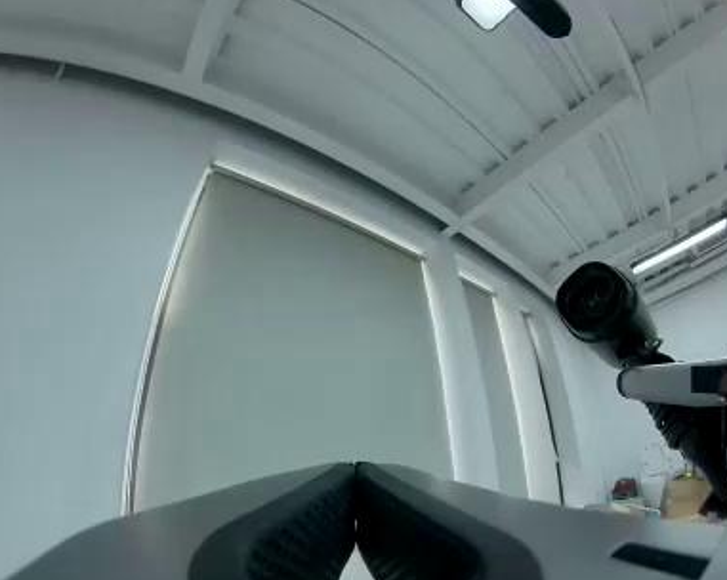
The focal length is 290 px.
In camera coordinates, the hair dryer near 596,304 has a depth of twenty-one centimetres.
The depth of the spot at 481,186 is two hundred fourteen centimetres.
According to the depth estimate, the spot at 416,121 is one hundred seventy-three centimetres from the camera.
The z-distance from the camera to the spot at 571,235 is two hundred seventy-four centimetres.
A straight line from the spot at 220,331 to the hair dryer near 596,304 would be one hundred twenty centimetres long.
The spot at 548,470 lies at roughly one hundred ninety-five centimetres from the camera.
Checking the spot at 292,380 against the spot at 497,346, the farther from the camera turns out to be the spot at 497,346.
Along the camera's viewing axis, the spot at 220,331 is one hundred ten centimetres out.
